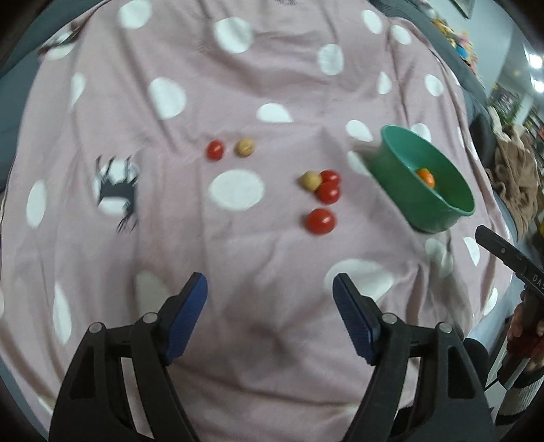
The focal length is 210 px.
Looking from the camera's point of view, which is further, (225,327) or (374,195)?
(374,195)

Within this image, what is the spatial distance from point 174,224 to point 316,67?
37.6cm

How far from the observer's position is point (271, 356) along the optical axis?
0.423 feet

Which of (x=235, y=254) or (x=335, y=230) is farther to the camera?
(x=335, y=230)

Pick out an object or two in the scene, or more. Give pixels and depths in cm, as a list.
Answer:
- red cherry tomatoes (320, 221): 21.8 cm
- polka-dot cloth (238, 85): 30.3 cm

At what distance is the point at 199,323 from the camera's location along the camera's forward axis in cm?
15.0

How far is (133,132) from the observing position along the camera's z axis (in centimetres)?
21.8

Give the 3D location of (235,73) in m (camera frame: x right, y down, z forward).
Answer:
(-0.063, -0.252, 0.285)

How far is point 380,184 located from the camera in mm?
272

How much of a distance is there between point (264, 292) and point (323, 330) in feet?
0.202

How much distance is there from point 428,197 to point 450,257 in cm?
12.5

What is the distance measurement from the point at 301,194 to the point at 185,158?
17.2 cm

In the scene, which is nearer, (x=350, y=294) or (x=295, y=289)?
(x=350, y=294)

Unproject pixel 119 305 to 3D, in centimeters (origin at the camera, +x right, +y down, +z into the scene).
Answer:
(-14.5, 7.9, 14.8)

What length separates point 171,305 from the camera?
7.9 cm

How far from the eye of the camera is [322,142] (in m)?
0.318

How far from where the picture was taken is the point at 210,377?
11.2cm

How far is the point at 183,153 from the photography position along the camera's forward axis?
0.272 m
